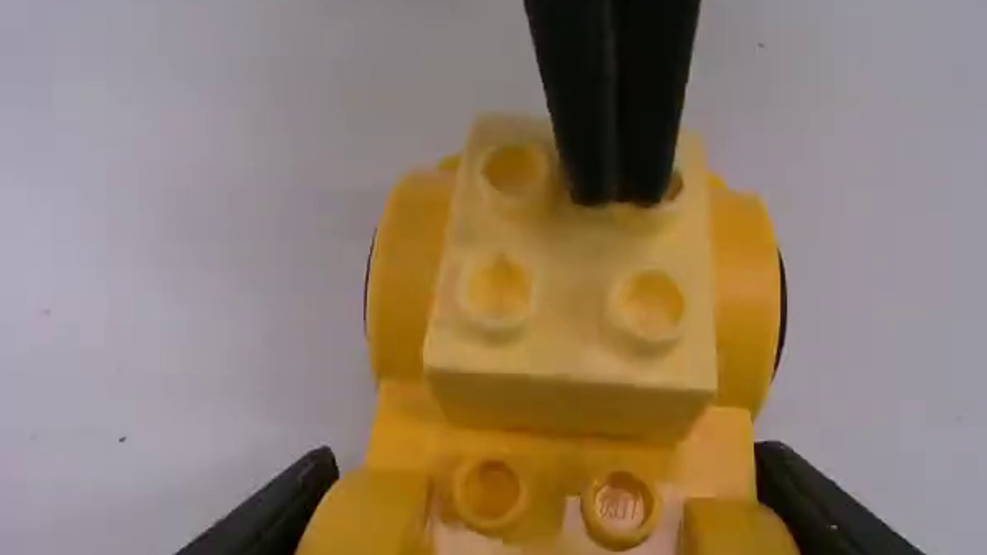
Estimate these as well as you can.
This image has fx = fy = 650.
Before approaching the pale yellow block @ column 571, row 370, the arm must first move 0.1 inches to the right and 1.2 inches up.
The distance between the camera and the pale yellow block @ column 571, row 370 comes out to 2.6 inches.
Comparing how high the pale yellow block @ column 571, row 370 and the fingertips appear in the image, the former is higher.
